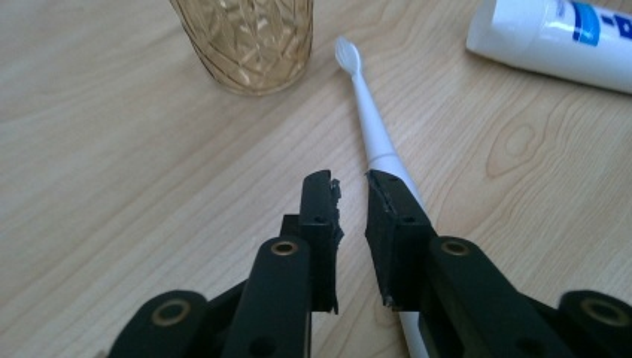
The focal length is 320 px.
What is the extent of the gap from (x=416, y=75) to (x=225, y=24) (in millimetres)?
118

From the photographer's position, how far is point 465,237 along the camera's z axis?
0.538 ft

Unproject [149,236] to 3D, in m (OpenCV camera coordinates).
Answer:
(-0.085, 0.029, 0.165)

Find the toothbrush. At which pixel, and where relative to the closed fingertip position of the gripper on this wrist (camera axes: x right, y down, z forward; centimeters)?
(373, 134), offset (2.0, -3.1, 5.7)

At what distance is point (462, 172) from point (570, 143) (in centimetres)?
6.8

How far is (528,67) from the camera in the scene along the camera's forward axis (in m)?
0.195

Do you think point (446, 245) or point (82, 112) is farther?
point (82, 112)

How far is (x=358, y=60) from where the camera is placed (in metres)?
0.191

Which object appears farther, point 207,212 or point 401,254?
point 207,212

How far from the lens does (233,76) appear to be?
0.184 metres

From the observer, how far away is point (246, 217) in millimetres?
169

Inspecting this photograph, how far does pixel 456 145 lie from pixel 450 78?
4.8 cm

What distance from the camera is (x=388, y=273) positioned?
8.3 cm

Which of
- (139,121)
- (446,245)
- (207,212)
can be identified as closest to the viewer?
(446,245)

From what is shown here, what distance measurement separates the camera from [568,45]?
0.584 feet

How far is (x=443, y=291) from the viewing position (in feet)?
0.215

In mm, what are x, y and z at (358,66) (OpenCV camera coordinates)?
(25, -66, 190)

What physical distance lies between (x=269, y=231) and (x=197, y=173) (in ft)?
0.173
